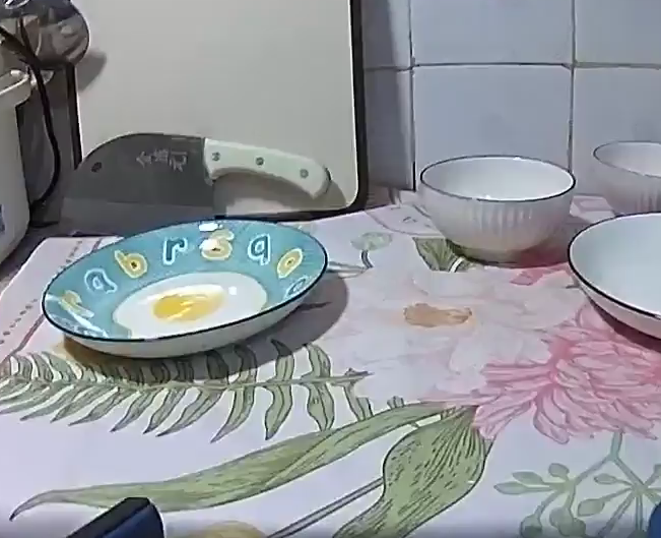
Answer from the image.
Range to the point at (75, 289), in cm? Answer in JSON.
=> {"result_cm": 53.9}
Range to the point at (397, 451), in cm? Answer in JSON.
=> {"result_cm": 36.6}
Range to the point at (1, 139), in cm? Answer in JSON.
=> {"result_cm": 61.1}
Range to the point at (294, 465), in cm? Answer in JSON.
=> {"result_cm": 36.2}
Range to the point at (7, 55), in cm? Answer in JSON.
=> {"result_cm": 62.8}
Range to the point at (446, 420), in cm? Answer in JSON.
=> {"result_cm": 38.8}
